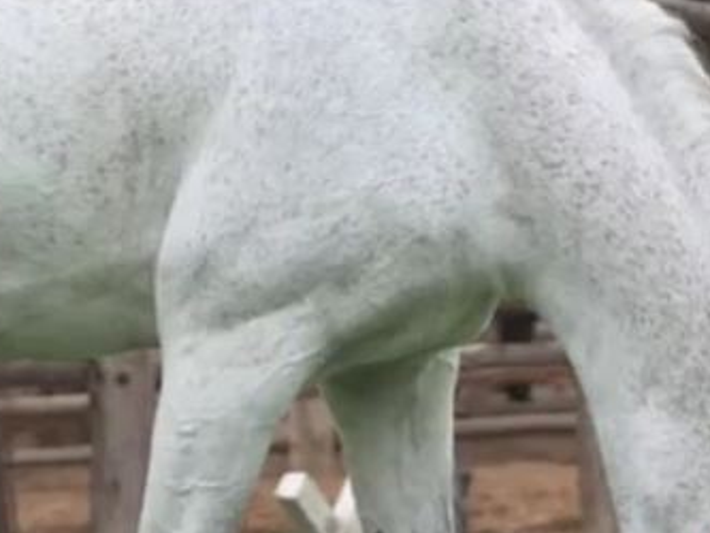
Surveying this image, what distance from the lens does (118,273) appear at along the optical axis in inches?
352

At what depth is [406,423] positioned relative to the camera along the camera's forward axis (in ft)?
30.6

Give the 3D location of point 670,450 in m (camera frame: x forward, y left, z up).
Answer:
(8.40, -0.44, -0.25)

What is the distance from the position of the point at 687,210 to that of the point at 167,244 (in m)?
0.74

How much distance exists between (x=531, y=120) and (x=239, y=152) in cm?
41

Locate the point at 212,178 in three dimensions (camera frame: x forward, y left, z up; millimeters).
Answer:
(8602, 202, 125)

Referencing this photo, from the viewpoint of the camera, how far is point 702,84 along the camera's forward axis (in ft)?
28.7

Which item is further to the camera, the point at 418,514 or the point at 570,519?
the point at 570,519

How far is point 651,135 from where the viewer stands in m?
8.63

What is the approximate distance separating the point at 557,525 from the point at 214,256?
45.4 feet

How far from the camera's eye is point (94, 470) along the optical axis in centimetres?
2064

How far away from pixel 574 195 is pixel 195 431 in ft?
2.08

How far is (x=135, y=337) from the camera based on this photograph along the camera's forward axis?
9243 millimetres

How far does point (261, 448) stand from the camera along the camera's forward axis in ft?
28.4

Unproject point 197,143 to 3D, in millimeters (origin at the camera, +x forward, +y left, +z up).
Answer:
(8726, 226, 176)

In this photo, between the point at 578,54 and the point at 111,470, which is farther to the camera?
the point at 111,470

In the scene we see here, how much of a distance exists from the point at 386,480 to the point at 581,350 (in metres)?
0.75

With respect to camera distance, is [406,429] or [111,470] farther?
[111,470]

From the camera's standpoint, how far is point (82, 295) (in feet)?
29.6

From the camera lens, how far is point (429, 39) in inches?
341

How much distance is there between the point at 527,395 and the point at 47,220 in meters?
22.4
